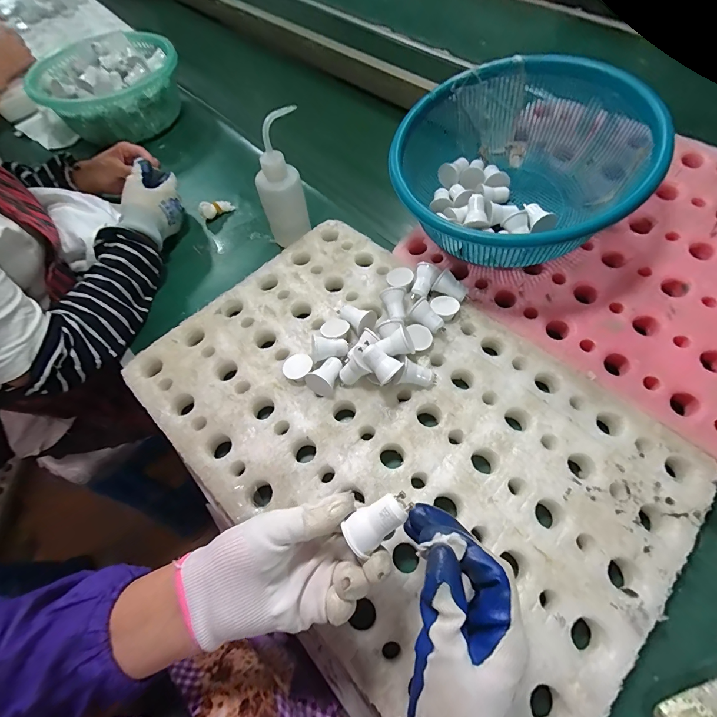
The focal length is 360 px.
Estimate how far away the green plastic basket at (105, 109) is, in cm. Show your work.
Edge pixels: (23, 88), (178, 88)
Physical size ≈ 30.8 cm
Apparent size = 178 - 23 = 155 px
Depth = focal length · physical size / apparent size = 360 · 30.8 / 155 = 71.5 cm
